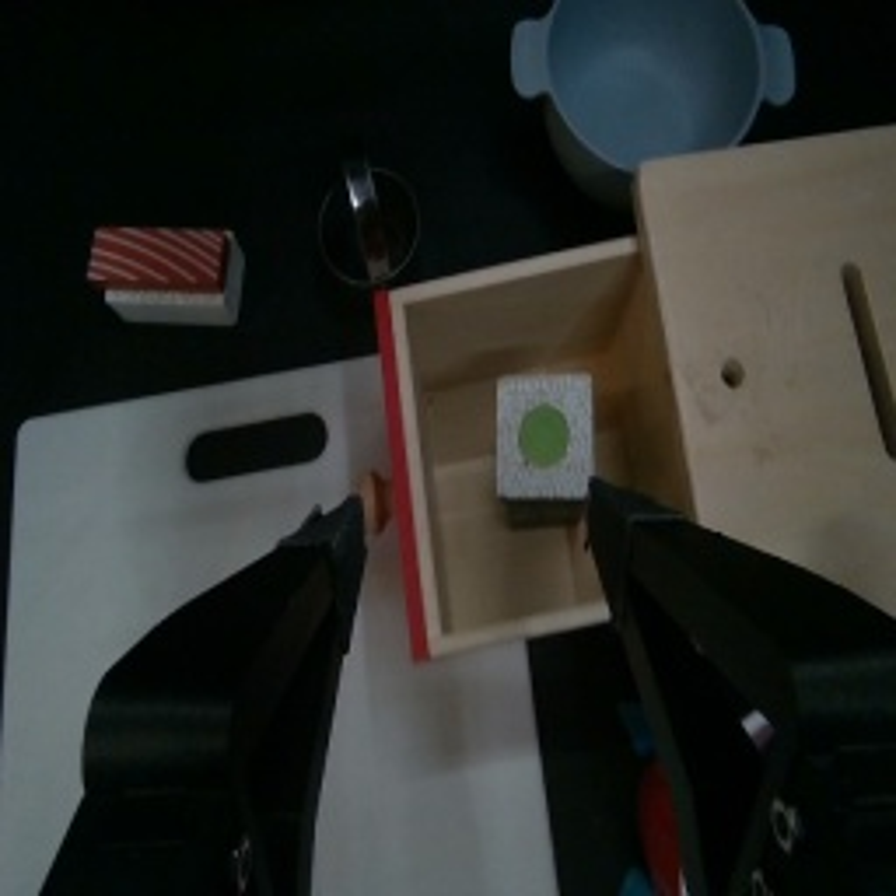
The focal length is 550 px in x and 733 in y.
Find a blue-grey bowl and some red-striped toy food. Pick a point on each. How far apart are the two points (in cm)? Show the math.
Blue-grey bowl: at (656, 78), depth ~ 34.5 cm
Red-striped toy food: at (166, 267), depth ~ 29.7 cm
Difference in the image plane ~ 30.4 cm
Depth difference = 34.5 - 29.7 = 4.8 cm
Distance = sqrt(difference in the image plane**2 + depth difference**2) = sqrt(30.4**2 + 4.8**2) = 30.8 cm
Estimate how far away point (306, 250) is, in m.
0.32
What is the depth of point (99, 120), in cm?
33.9
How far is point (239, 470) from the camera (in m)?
0.30
